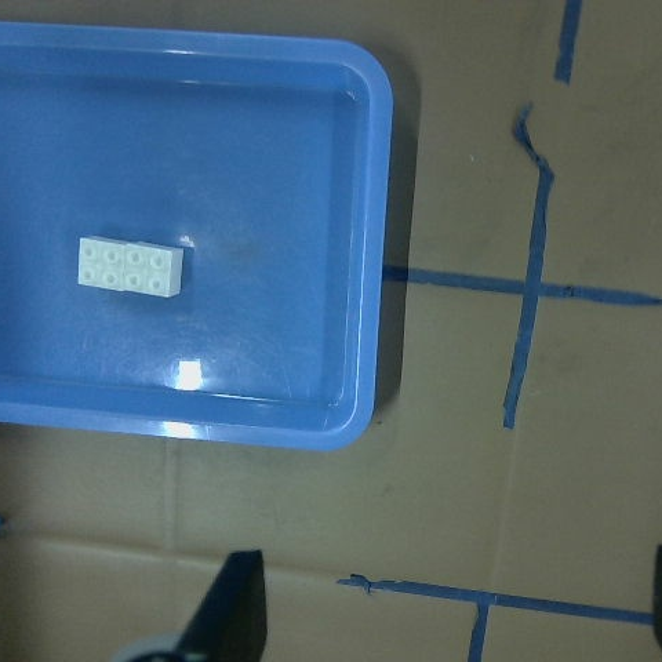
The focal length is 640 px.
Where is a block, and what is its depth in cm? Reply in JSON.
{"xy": [99, 255], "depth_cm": 43.3}
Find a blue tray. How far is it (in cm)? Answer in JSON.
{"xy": [232, 148], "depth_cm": 43.0}
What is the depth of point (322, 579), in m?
0.493
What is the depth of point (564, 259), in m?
0.427
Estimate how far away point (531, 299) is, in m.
0.434
